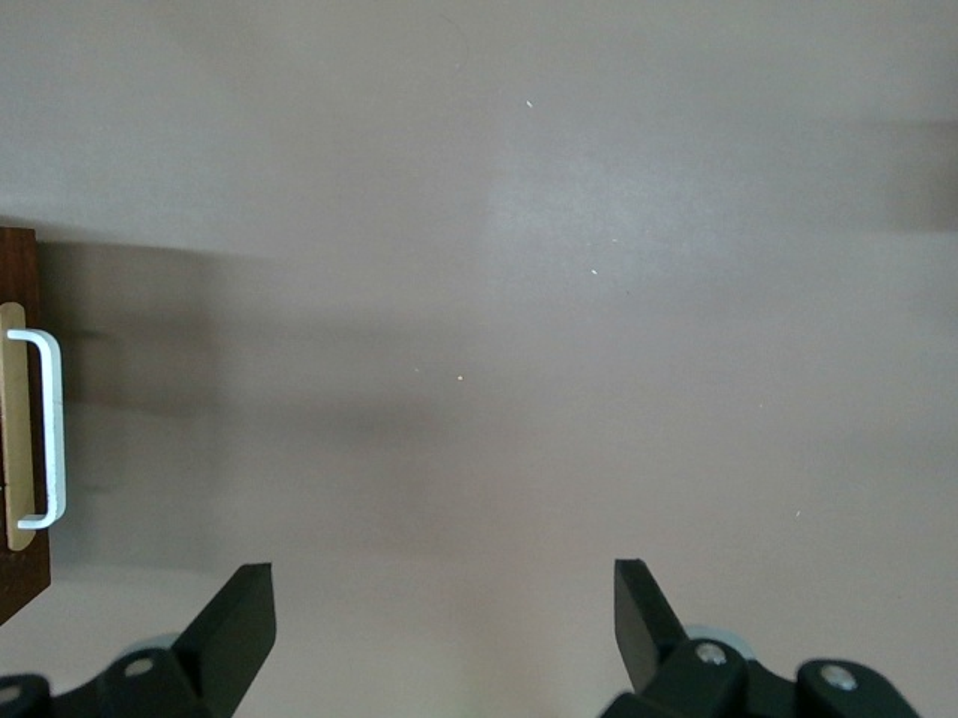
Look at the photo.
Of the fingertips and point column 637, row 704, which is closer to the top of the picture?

the fingertips

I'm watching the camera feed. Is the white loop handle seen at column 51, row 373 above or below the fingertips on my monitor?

above

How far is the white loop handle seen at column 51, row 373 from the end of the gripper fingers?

about 17.7 inches

